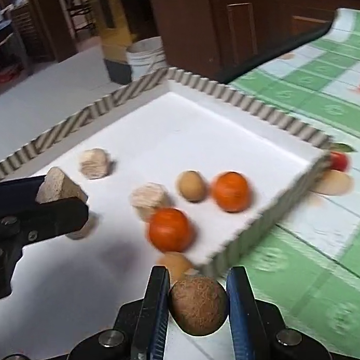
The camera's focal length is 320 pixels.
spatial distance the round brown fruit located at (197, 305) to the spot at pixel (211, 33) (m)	1.513
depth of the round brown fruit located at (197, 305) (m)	0.104
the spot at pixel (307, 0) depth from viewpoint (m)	1.117
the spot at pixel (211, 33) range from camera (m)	1.412
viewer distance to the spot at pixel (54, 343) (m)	0.190
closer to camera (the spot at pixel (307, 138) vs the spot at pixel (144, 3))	spot at pixel (307, 138)
